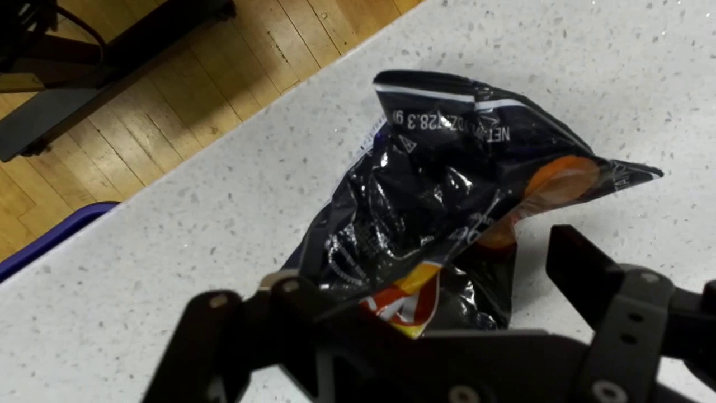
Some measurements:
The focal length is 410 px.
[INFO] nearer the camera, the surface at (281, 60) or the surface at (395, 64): The surface at (395, 64)
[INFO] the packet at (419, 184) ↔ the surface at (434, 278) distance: 38 millimetres
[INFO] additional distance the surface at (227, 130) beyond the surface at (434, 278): 864 millimetres
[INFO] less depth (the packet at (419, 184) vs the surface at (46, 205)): The packet at (419, 184)
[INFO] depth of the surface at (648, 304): 98 millimetres
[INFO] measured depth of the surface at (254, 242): 192 millimetres
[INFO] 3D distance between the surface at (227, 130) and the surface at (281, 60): 219 millimetres
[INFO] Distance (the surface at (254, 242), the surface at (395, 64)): 103 millimetres
